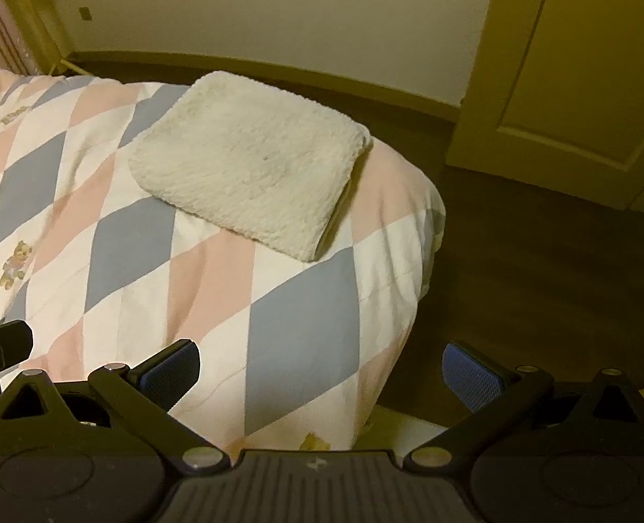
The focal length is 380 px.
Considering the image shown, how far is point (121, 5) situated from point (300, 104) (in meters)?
1.65

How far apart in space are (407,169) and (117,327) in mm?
437

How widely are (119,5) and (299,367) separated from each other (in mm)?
1956

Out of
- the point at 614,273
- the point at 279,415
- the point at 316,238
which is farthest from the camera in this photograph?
the point at 614,273

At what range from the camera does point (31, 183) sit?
1.638 feet

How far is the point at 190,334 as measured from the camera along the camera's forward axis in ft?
1.37

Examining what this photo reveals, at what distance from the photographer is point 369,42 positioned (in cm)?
124.1

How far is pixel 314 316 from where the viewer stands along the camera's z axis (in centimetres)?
39.7

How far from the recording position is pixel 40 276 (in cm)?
44.9

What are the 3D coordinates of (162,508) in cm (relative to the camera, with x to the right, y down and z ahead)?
(-2.3, 3.6, 4.3)

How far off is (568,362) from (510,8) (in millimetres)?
979

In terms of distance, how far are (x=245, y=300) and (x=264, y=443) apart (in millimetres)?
157

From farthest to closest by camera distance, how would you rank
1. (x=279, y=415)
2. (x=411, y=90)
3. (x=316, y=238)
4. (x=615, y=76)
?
1. (x=411, y=90)
2. (x=615, y=76)
3. (x=316, y=238)
4. (x=279, y=415)

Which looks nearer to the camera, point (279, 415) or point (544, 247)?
point (279, 415)

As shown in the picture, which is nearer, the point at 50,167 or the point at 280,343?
the point at 280,343

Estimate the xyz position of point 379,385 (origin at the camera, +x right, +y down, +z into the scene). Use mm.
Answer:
(66, 142, 419)

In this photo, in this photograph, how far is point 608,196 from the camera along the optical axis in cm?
111.1

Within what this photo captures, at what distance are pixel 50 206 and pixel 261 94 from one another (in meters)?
0.39

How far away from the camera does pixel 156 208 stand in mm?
492

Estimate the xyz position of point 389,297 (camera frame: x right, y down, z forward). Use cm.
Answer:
(7.6, 4.2, 43.0)

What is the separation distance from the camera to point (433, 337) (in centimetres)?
97.7

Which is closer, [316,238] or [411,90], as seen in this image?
[316,238]

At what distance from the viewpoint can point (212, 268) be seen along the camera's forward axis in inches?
17.77
